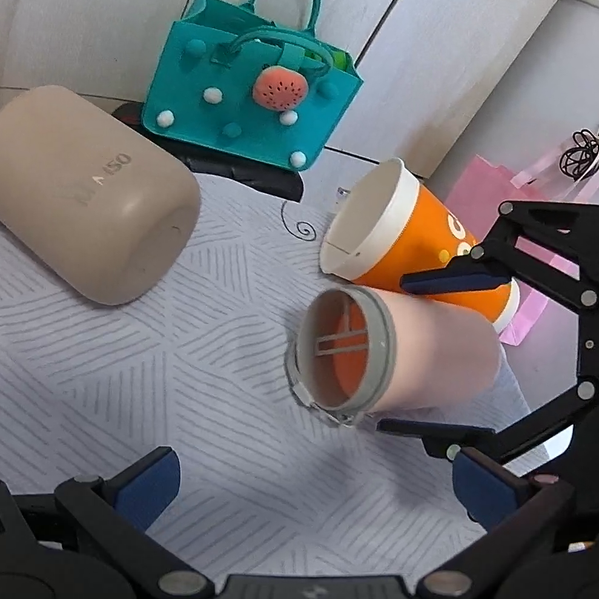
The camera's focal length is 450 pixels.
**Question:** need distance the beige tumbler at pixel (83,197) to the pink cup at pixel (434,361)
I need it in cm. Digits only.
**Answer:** 16.7

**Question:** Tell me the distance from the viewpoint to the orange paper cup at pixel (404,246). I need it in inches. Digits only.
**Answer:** 10.2

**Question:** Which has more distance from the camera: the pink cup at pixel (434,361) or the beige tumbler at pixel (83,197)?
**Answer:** pink cup

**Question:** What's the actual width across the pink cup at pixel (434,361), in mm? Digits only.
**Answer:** 57

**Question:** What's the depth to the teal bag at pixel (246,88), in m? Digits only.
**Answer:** 0.554

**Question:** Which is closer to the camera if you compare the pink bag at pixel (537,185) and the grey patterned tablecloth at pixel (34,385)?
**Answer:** grey patterned tablecloth

